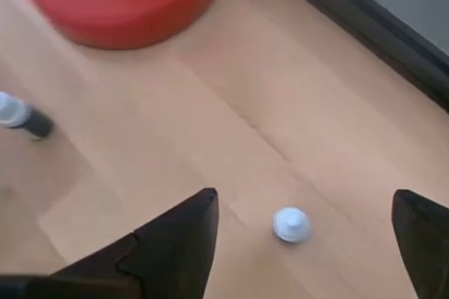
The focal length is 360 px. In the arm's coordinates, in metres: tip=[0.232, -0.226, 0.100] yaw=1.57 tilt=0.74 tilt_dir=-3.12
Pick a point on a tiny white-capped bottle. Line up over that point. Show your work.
Tiny white-capped bottle: pixel (289, 223)
Where the gripper would land: (293, 256)
Gap right in the image ≈ -0.002 m
Gap up in the image ≈ 0.016 m
Image right, in the arm's axes = (cos(yaw), sin(yaw)) = (cos(1.57), sin(1.57)) = (0.001, 1.000)
Image up, in the arm's axes = (-sin(yaw), cos(yaw)) = (-1.000, 0.001)
Move = gap right × image right + gap up × image up = -0.002 × (0.001, 1.000) + 0.016 × (-1.000, 0.001) = (-0.016, -0.002) m
Target = tip + move = (0.232, -0.226) + (-0.016, -0.002) = (0.216, -0.228) m
Distance to move = √((-0.016)² + (-0.002)²) = 0.016 m
Lined up before the move (within 0.02 m)? 0.016 < 0.02, so yes
